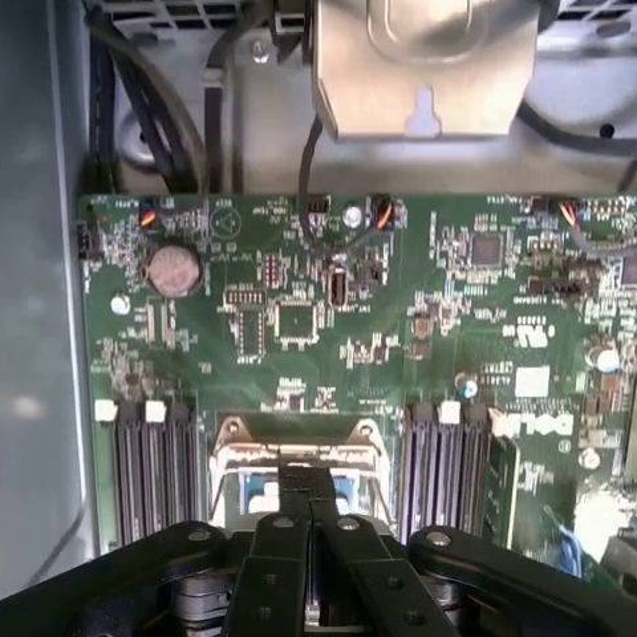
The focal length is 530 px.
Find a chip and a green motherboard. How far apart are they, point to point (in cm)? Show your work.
Chip: at (487, 246), depth ~ 20.3 cm
Green motherboard: at (449, 301), depth ~ 20.8 cm
Gap across the image ~ 2.5 cm
Depth gap = 20.8 - 20.3 = 0.5 cm
Total distance = sqrt(gap across the image**2 + depth gap**2) = sqrt(2.5**2 + 0.5**2) = 2.5 cm
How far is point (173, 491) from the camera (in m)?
0.227
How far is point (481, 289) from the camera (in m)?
0.206
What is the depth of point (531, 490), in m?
0.221
